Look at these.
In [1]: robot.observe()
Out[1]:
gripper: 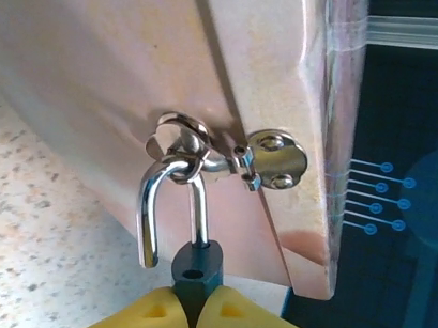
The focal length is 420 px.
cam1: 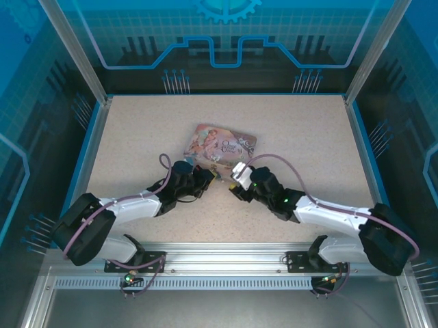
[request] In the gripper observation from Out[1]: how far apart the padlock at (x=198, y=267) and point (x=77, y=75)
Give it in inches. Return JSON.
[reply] {"result_in": 1.9}
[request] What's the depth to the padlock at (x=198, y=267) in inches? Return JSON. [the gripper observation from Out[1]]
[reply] {"result_in": 3.6}
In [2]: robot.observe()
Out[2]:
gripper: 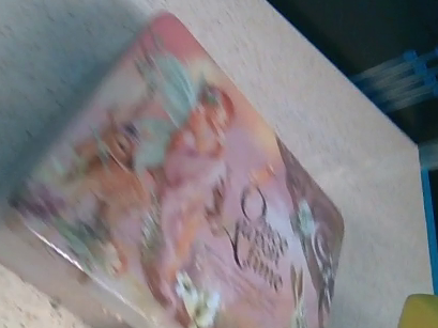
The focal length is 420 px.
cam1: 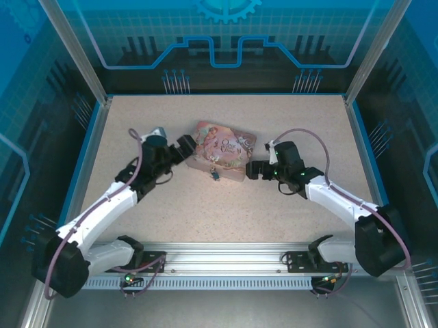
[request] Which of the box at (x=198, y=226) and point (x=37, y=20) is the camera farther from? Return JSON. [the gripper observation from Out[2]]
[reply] {"result": "point (x=37, y=20)"}
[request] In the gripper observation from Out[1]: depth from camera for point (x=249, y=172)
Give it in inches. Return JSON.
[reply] {"result_in": 3.6}
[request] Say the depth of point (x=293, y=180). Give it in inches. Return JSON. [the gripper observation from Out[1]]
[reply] {"result_in": 3.7}
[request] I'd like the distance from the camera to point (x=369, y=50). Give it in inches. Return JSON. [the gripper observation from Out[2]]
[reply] {"result_in": 25.8}
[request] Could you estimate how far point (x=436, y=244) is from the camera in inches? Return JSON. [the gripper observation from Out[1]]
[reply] {"result_in": 26.6}
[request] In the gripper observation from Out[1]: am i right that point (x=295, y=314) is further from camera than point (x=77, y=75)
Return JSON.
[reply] {"result": true}
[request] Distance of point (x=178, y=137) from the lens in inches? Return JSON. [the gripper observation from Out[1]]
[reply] {"result_in": 3.5}
